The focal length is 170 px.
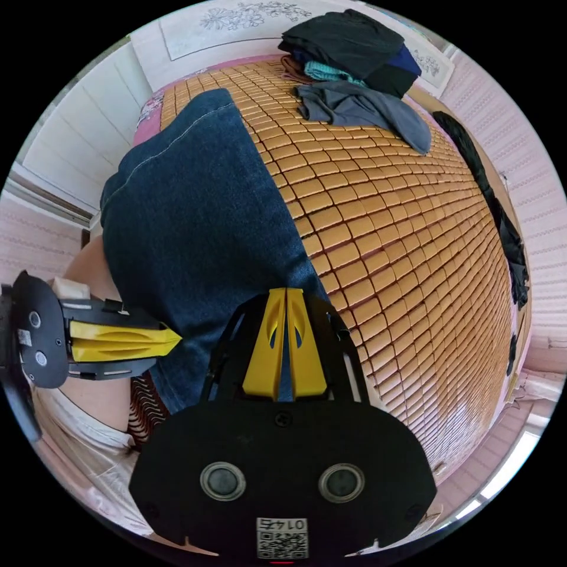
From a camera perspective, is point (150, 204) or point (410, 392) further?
point (410, 392)

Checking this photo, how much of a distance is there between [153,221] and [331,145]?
0.319m

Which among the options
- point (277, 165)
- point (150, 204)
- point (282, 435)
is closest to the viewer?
point (282, 435)

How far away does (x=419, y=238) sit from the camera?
0.768ft

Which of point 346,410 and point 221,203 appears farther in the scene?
point 221,203

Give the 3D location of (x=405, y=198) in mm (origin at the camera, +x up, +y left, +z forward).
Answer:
(170, -228, 233)

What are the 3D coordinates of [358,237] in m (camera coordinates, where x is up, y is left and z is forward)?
(0.076, -0.109, 0.221)

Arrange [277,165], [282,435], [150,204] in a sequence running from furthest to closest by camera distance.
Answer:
[277,165] → [150,204] → [282,435]

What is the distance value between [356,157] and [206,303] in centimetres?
34.7

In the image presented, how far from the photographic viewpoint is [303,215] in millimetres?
216

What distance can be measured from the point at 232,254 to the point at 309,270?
0.085m

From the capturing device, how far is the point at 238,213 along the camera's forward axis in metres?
0.167

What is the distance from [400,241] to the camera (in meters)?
0.229

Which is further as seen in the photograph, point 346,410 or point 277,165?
point 277,165

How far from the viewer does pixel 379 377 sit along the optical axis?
0.216m

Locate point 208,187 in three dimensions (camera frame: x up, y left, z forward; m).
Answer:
(0.122, 0.090, 0.165)

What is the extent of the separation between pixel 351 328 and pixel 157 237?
0.288 metres

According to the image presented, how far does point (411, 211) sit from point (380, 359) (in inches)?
10.63

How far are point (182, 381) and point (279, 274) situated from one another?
19.0cm

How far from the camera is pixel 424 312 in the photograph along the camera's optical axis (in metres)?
0.228

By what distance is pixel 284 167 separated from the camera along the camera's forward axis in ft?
0.711

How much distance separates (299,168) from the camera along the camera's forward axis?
0.220 meters

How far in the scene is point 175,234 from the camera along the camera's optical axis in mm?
170
